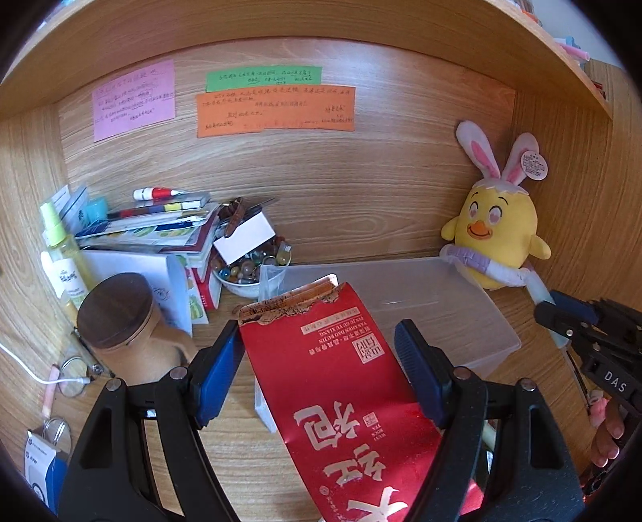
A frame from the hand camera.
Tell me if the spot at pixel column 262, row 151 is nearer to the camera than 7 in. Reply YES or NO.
NO

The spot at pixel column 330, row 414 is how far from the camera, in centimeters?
About 7.5 cm

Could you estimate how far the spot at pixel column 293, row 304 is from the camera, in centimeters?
About 10.6 cm

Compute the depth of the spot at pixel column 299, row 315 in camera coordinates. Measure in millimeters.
About 100 mm

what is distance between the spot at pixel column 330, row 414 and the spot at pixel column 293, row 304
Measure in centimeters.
About 4.9 cm

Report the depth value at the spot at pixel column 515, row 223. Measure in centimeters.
About 27.1 cm

